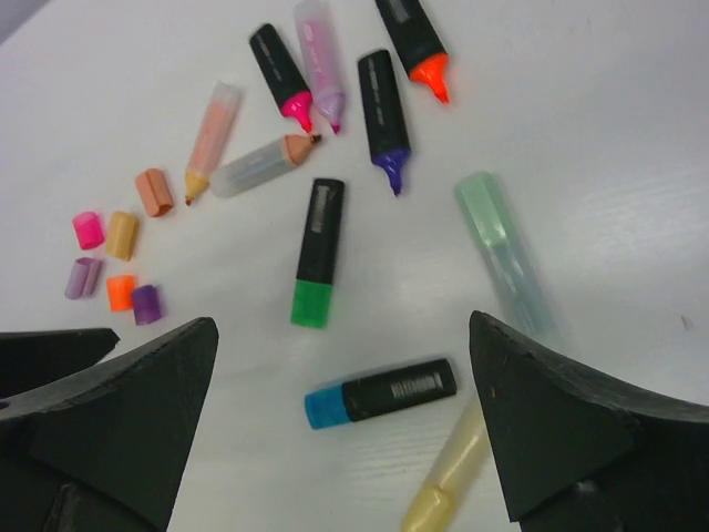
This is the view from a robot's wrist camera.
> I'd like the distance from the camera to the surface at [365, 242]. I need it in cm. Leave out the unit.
30.5
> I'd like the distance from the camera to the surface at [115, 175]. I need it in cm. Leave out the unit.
41.7
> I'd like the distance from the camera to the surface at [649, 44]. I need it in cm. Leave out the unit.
23.5
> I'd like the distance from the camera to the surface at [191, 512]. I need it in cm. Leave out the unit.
36.7
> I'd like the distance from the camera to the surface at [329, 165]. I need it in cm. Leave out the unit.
31.8
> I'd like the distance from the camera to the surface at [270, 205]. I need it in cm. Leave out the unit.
34.0
